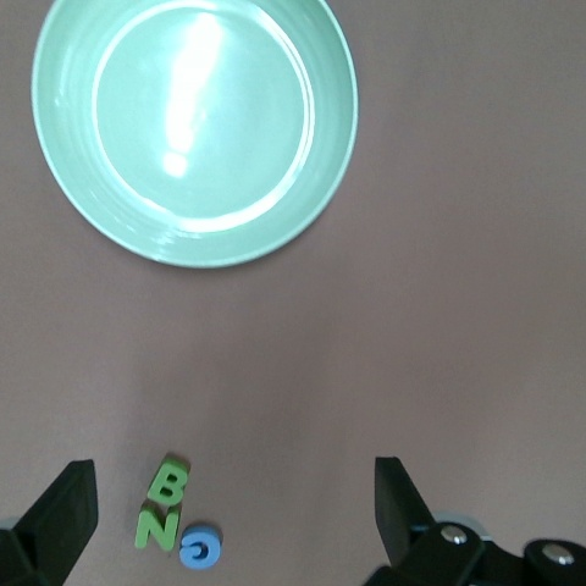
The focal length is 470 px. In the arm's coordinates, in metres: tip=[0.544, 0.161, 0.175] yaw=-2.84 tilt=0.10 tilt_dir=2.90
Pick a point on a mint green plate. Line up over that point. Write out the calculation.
Mint green plate: at (197, 119)
Going straight down, the gripper lands at: (227, 336)
Offset right in the picture ≈ -0.016 m
Offset up in the picture ≈ 0.150 m
Picture right, in the arm's axes = (cos(yaw), sin(yaw)) = (cos(-2.84), sin(-2.84)) = (-0.955, -0.297)
Picture up, in the arm's axes = (-sin(yaw), cos(yaw)) = (0.297, -0.955)
Move = offset right × picture right + offset up × picture up = -0.016 × (-0.955, -0.297) + 0.150 × (0.297, -0.955) = (0.060, -0.138) m
Goal = tip + move = (0.544, 0.161) + (0.060, -0.138) = (0.604, 0.023) m
Distance to move = √(0.060² + (-0.138)²) = 0.150 m
Lined up before moving (within 0.02 m)? 0.150 ≥ 0.02, so no
